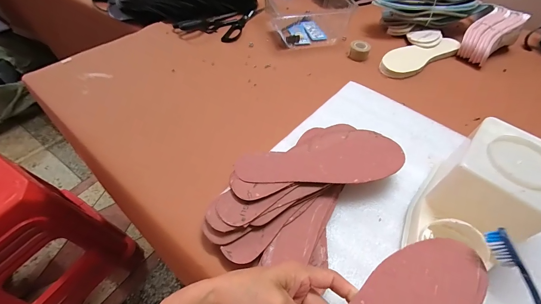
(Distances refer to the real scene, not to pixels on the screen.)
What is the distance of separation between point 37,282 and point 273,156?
1.241m

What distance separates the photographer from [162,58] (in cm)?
60.2

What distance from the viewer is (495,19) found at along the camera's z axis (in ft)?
2.053

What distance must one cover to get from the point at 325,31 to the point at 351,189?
473mm

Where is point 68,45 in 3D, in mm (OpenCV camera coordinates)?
(-891, -472, 1194)

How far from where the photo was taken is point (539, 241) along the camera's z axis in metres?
0.363

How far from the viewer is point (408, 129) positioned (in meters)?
0.480

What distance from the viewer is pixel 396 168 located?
1.240ft

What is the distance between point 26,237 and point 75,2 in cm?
79.3

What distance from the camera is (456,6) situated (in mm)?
640

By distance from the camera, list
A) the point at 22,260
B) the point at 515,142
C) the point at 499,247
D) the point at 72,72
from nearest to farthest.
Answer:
the point at 499,247 < the point at 515,142 < the point at 72,72 < the point at 22,260

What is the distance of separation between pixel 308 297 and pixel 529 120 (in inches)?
21.40

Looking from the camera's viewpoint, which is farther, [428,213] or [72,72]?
[72,72]

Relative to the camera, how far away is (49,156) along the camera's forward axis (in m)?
1.596

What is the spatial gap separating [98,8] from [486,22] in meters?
1.119

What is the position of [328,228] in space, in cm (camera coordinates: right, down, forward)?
(7.6, 10.0, 35.4)

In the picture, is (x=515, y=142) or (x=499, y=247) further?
(x=515, y=142)

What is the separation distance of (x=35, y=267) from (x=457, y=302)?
149.2 centimetres

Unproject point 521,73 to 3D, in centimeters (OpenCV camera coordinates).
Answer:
(55.8, -17.6, 60.3)

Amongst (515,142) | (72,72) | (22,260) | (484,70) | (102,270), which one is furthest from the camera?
(102,270)

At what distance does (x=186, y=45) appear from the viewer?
0.641 m

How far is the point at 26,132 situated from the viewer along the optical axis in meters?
1.751
